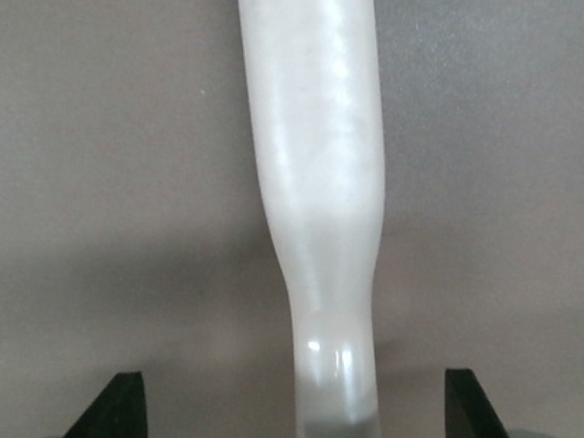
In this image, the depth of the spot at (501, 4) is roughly 185mm.
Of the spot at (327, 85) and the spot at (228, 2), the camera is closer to the spot at (327, 85).
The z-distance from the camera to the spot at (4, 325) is 221mm.
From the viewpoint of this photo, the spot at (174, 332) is 214mm away.
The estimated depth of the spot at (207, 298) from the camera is 211mm.
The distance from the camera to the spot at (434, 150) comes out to 194mm.
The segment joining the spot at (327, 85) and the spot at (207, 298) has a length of 102mm.
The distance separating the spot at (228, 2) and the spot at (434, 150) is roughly 92mm.
